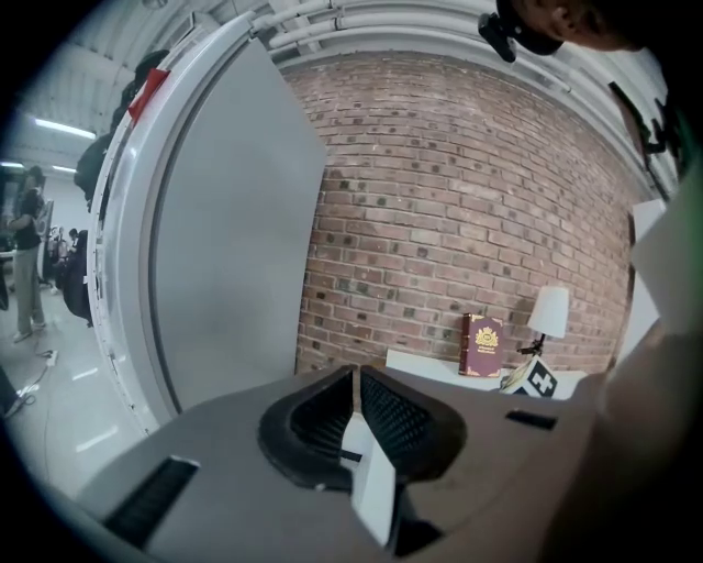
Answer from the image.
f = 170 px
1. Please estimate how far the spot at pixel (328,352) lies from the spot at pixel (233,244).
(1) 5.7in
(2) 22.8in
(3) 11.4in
2
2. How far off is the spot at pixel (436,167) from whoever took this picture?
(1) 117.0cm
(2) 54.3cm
2
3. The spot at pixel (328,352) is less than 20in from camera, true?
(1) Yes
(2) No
2
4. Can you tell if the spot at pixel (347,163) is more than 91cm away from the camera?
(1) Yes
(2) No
2
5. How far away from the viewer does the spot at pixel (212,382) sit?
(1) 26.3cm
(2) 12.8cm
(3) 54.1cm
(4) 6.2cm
1
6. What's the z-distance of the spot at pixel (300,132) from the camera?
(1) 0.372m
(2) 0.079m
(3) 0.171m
1
